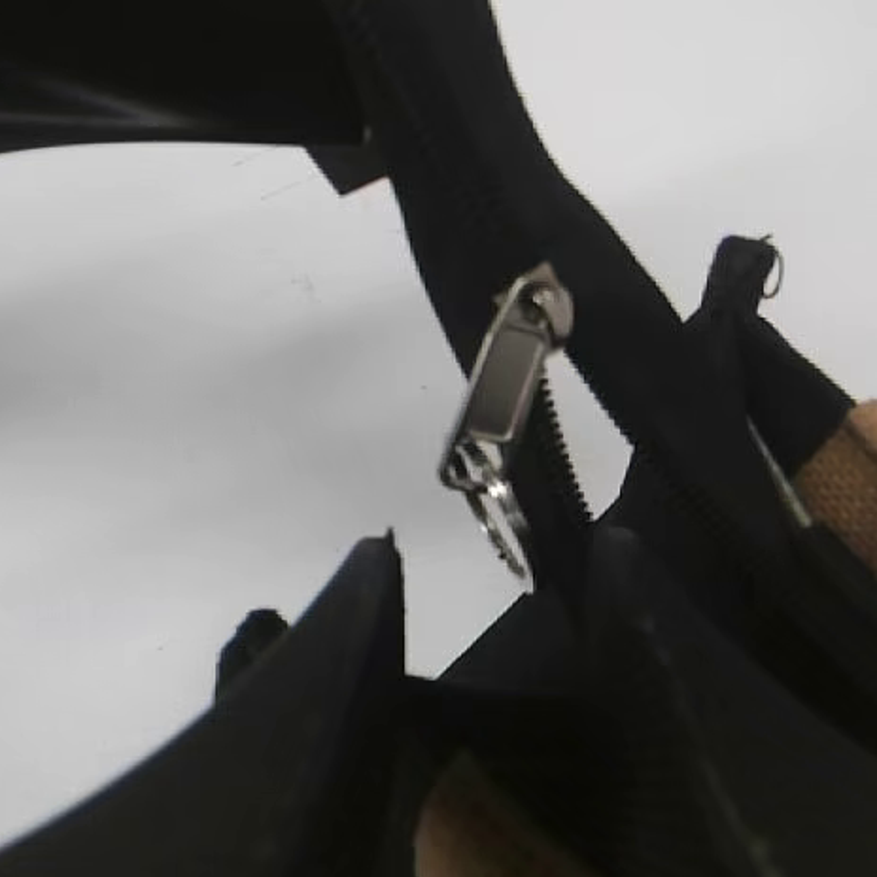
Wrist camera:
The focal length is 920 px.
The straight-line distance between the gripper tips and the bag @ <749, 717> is 48 millimetres.
